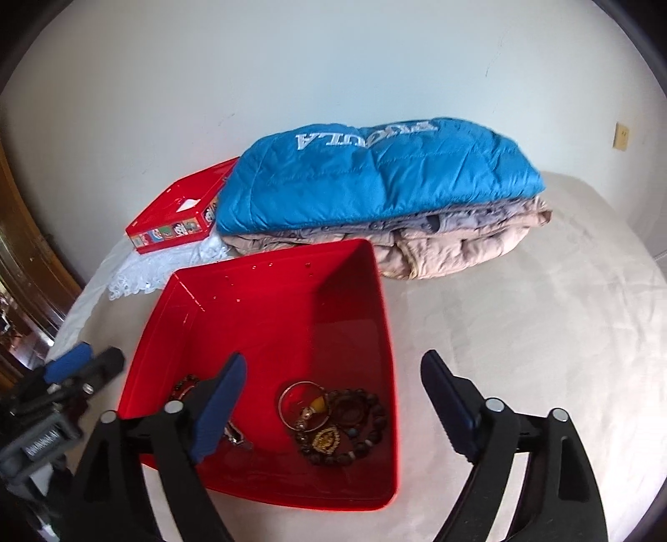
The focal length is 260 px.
[request] Length of the straight line joining the spot at pixel (279,350) and the spot at pixel (166,154), in inches? Return JSON.
[reply] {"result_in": 25.3}
[request] Does the camera see the spot at pixel (166,154) at a greater distance than the spot at pixel (357,384)? Return JSON.
[reply] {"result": true}
[request] If I'm looking through this camera, how far away is the spot at pixel (350,275), in inches? Return JSON.
[reply] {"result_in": 11.1}
